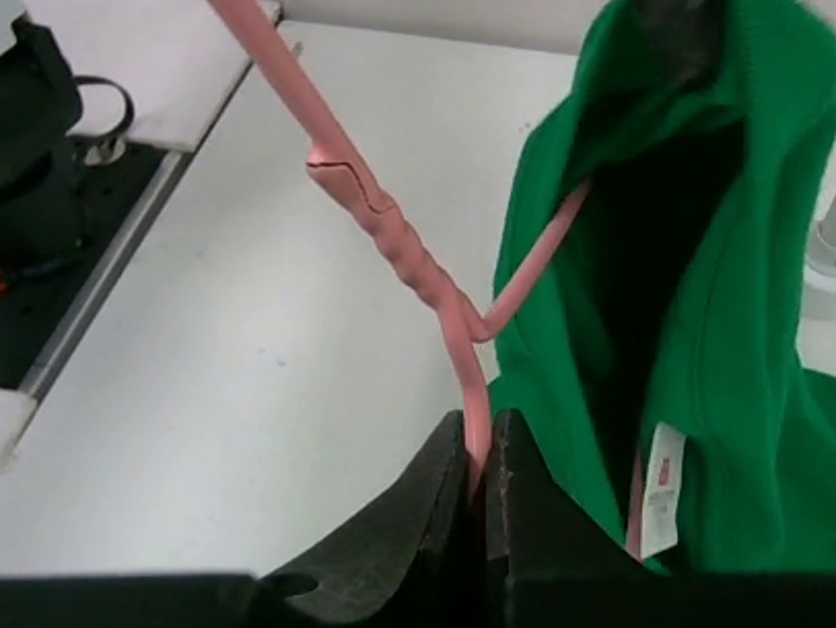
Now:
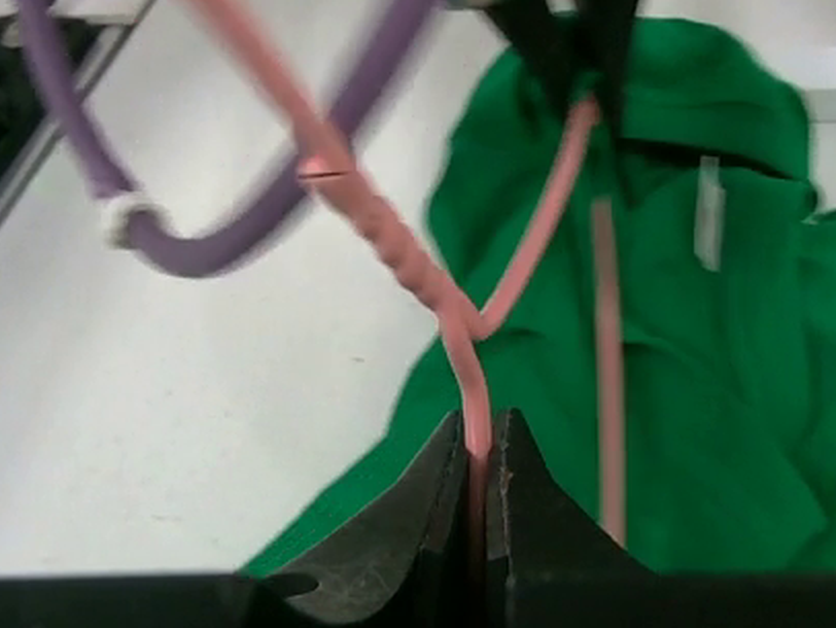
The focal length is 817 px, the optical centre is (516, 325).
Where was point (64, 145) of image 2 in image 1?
[137, 254]
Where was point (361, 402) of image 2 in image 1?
hidden
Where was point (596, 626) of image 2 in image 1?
on the gripper
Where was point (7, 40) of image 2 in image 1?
[89, 158]
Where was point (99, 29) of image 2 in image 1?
[163, 154]
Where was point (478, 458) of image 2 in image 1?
on the gripper
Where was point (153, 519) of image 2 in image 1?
hidden
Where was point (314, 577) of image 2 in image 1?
on the gripper
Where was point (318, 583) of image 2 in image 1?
on the gripper
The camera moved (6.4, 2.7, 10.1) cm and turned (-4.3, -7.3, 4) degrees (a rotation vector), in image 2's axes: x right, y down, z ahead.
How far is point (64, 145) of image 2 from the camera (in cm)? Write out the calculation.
In image 1: (137, 254)
Lens distortion: small
With the camera's turn undone = (137, 254) rotated by (4.3, 7.3, -4) degrees = (249, 219)
Parallax in x = 249 − 64 = 185 px
Pixels from centre = 249 − 516 = -267 px
Depth = (focal length × move right − pixels from centre × move ahead) / parallax = (817 × 6.4 − (-267) × 10.1) / 185 = (5228.8 − (-2696.7)) / 185 = 7925.5 / 185 = 42.8 cm
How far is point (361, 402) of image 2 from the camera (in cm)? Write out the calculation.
In image 1: hidden, so can't triangulate
Depth by eye ≈ 31.2 cm
